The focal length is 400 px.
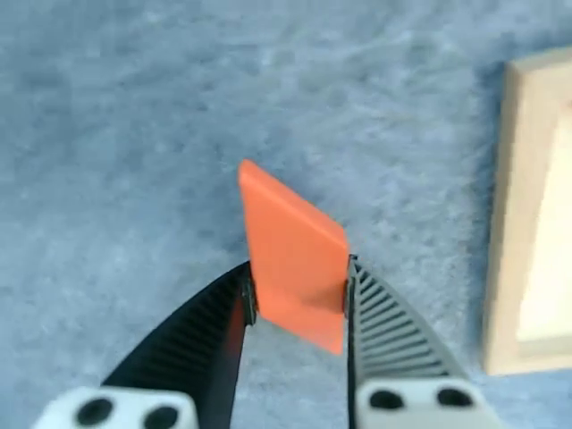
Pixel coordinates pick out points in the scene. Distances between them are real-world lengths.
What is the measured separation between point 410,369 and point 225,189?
0.232ft

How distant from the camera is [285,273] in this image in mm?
119

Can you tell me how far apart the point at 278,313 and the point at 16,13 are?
0.105 metres

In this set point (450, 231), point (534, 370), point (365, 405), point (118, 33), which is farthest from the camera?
point (534, 370)

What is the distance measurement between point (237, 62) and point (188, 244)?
6.2cm

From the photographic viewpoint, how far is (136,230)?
0.429ft

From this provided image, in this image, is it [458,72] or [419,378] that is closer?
[419,378]

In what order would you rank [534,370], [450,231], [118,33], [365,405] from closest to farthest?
[365,405], [118,33], [450,231], [534,370]

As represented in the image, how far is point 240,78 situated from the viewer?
10.2 cm

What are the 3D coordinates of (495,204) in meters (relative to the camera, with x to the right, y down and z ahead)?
(0.063, -0.004, 0.121)

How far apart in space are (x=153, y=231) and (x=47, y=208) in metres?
0.032

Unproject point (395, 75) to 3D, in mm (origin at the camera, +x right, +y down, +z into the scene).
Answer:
(27, -35, 101)

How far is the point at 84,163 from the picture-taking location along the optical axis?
0.116 metres

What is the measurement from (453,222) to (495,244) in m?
0.015

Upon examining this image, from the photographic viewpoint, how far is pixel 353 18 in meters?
0.094

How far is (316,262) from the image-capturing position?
115 mm

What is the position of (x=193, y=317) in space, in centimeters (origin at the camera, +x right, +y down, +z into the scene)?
(-2.3, 2.5, 10.0)

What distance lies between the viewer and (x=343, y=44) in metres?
0.097

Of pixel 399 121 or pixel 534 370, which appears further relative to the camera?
pixel 534 370

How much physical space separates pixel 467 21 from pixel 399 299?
69mm

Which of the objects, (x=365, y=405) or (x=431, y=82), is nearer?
(x=365, y=405)

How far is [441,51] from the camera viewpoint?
98 millimetres

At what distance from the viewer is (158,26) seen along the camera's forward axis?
0.095m
